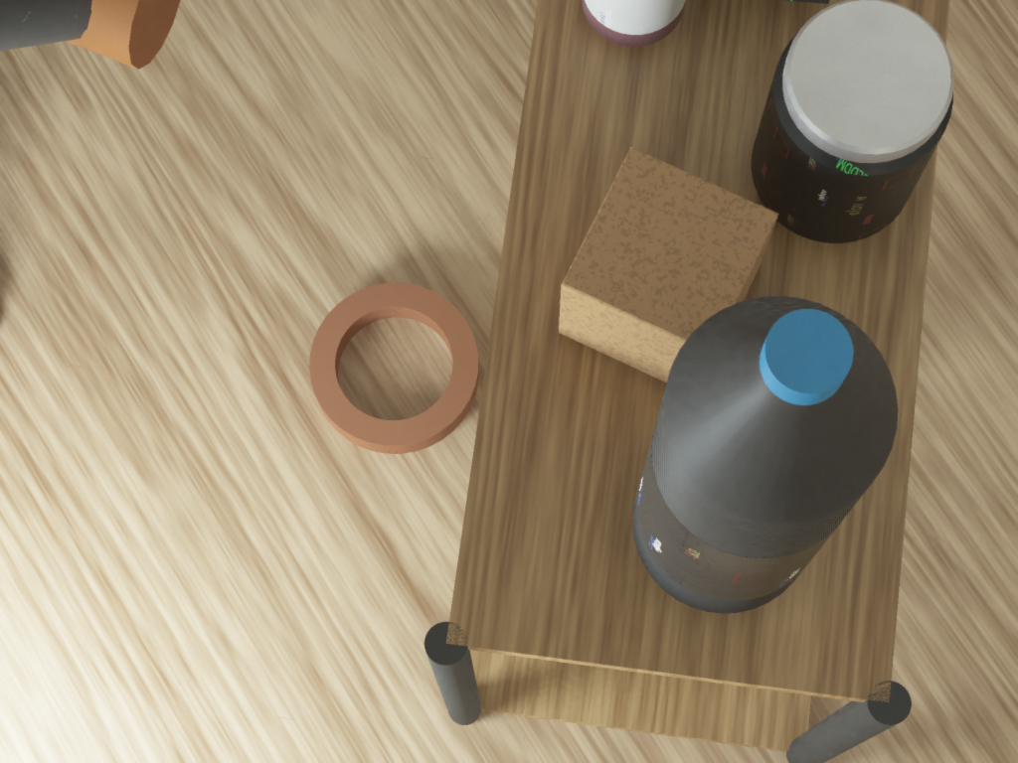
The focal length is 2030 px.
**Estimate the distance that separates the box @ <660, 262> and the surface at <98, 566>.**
52 centimeters

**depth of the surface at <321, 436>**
132 centimeters

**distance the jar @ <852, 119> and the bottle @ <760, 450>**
24 centimeters

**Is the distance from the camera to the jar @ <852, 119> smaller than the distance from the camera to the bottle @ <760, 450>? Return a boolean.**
false

